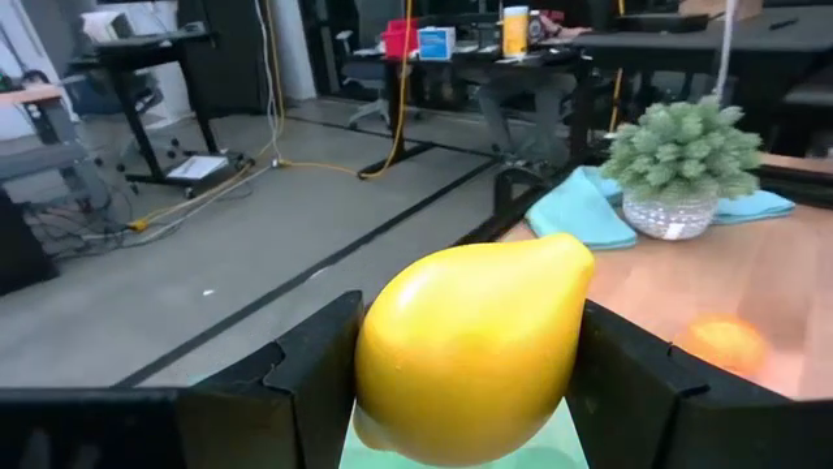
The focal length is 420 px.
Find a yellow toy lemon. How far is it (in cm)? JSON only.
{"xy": [470, 332], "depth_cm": 7.0}
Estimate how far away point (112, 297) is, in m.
1.87
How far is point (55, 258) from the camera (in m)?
2.22
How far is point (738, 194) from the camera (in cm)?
40.2
